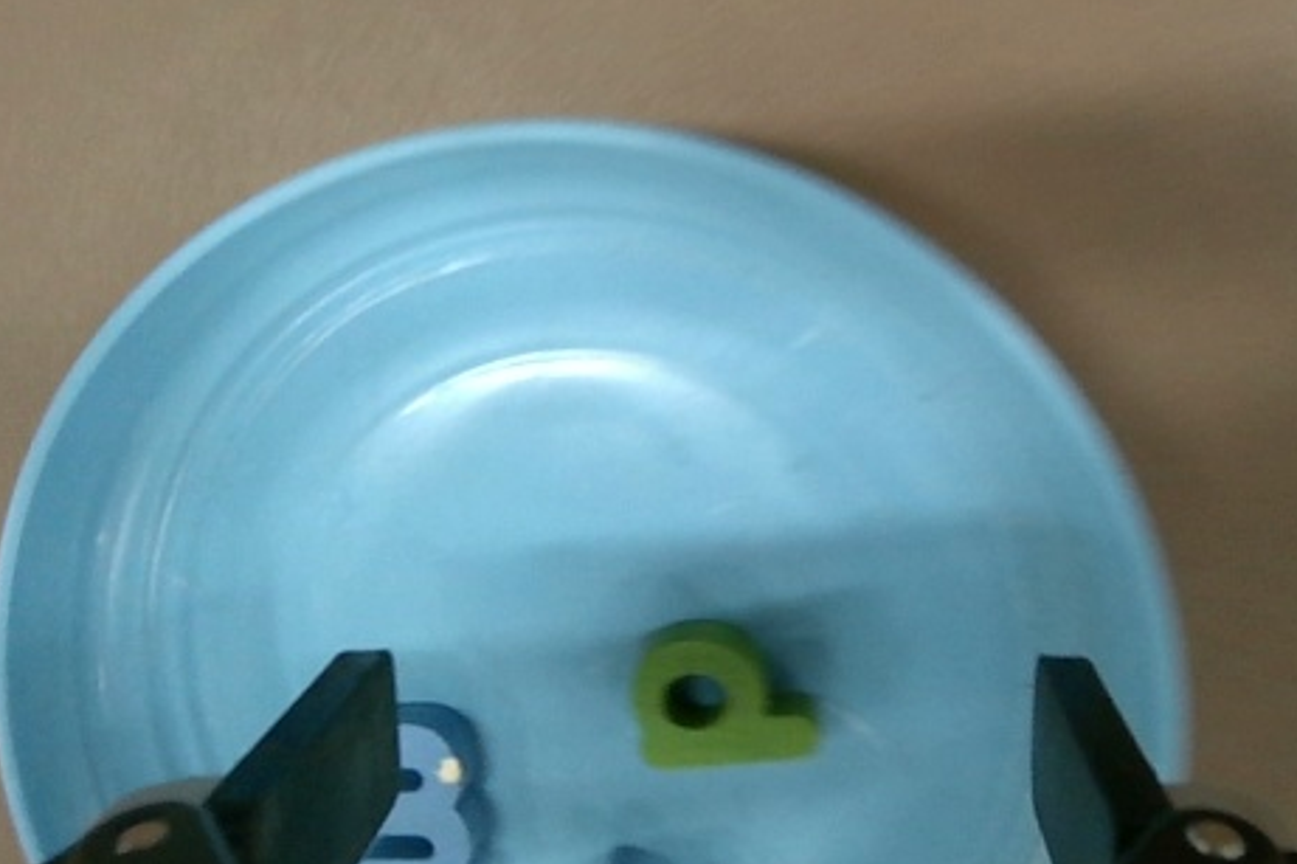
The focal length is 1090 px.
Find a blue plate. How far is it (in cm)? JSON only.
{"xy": [212, 434], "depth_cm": 19.4}
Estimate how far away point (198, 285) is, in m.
0.178
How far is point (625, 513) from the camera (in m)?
0.196
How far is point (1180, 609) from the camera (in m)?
0.196
